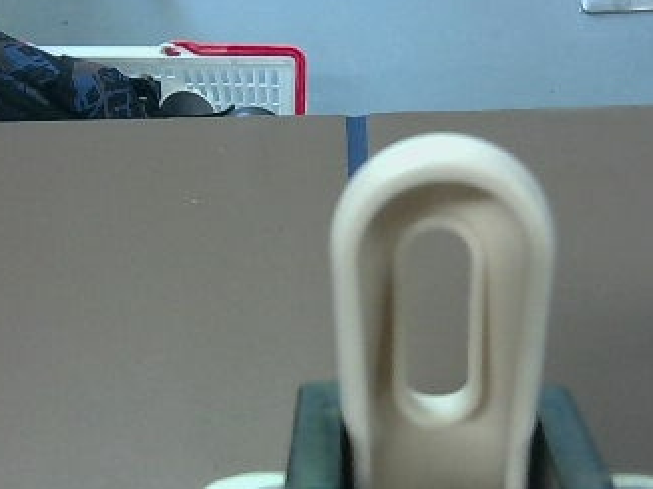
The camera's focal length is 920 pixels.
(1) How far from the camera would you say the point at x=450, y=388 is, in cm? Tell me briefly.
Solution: Measured from the camera, the point at x=450, y=388 is 40.0 centimetres away.
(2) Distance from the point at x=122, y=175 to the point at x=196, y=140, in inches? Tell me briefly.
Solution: The real-world distance between the point at x=196, y=140 and the point at x=122, y=175 is approximately 1.5 inches.
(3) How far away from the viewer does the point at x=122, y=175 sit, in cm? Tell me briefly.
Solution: Seen from the camera, the point at x=122, y=175 lies at a depth of 43.8 centimetres.
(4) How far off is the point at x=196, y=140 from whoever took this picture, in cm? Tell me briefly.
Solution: In camera coordinates, the point at x=196, y=140 has a depth of 44.2 centimetres.
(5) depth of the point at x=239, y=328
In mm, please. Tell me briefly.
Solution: The range from the camera to the point at x=239, y=328 is 413 millimetres.
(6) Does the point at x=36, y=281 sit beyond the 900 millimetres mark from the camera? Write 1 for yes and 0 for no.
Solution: 0
